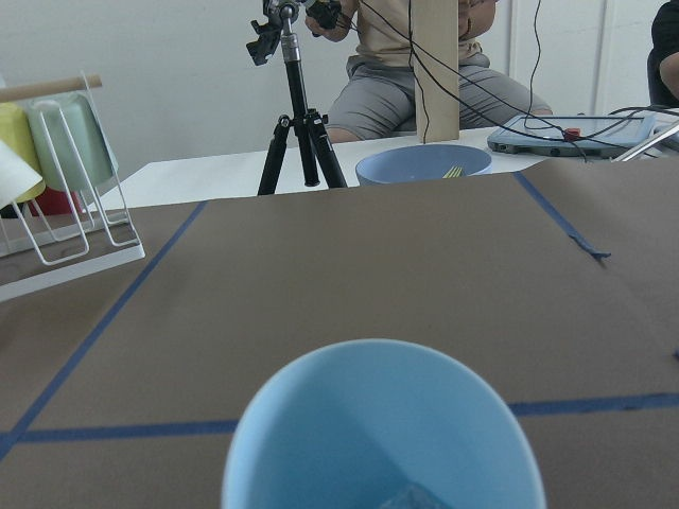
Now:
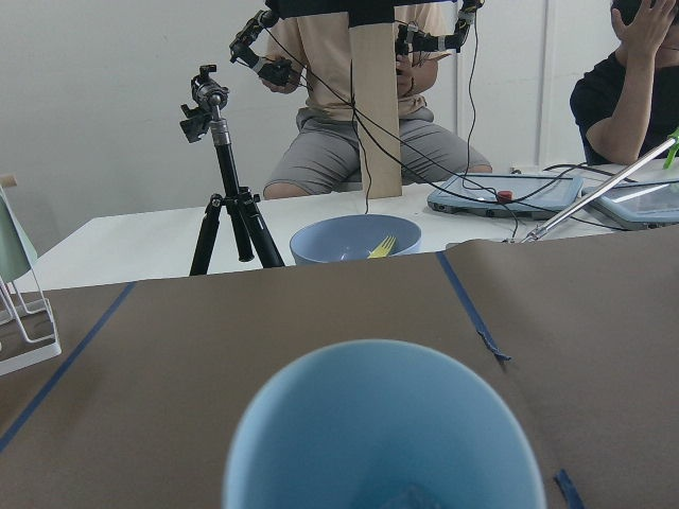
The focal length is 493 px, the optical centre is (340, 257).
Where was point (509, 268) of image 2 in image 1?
[594, 184]
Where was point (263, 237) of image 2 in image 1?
[331, 159]
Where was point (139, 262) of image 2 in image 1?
[199, 198]
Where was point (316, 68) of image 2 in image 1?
[368, 11]
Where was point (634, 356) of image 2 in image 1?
out of view
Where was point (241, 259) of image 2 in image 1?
[307, 184]
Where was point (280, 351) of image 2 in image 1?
[363, 253]
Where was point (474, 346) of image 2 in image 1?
[568, 247]
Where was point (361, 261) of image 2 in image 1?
[434, 180]
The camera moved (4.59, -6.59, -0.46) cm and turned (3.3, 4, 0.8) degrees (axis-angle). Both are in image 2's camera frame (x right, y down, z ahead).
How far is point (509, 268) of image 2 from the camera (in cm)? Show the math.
In image 1: (594, 184)
Lens distortion: small
With the camera's turn undone = (594, 184) rotated by (-3.3, -4, -0.8) degrees = (550, 212)
Shift in y = 212 - 268 = -56 px
Pixels from centre = 212 - 257 = -45 px
Depth = (focal length * move down - pixels from centre * move ahead) / shift = (493 * (-6.59) - (-45) * (-0.46)) / (-56) = (-3248.87 - 20.7) / (-56) = -3269.57 / (-56) = 58.4 cm
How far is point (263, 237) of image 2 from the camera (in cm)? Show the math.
In image 1: (331, 159)
Lens distortion: small
With the camera's turn undone = (331, 159) rotated by (-3.3, -4, -0.8) degrees = (296, 188)
Shift in y = 188 - 237 = -49 px
Pixels from centre = 188 - 257 = -69 px
Depth = (focal length * move down - pixels from centre * move ahead) / shift = (493 * (-6.59) - (-69) * (-0.46)) / (-49) = (-3248.87 - 31.74) / (-49) = -3280.61 / (-49) = 67.0 cm
